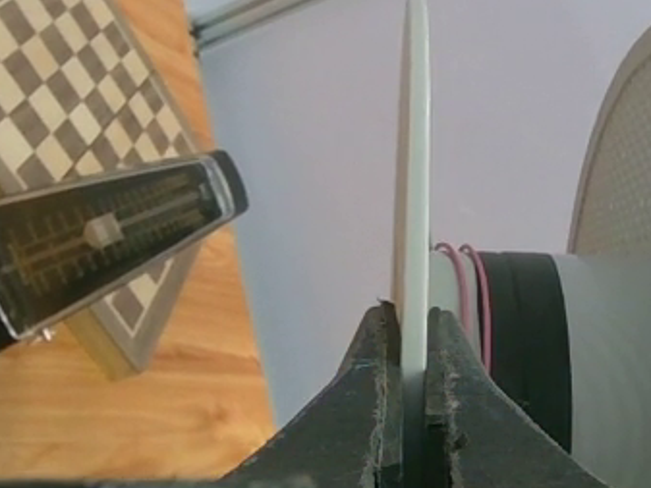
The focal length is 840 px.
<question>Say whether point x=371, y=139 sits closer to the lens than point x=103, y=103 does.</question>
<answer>Nope.</answer>
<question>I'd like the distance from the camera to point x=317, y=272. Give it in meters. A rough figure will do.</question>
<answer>0.97</answer>
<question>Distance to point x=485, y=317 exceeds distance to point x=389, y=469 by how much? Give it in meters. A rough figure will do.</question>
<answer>0.09</answer>
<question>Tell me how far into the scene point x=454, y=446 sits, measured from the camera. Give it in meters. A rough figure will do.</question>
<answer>0.09</answer>
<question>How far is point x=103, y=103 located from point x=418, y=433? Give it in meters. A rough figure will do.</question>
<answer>0.66</answer>
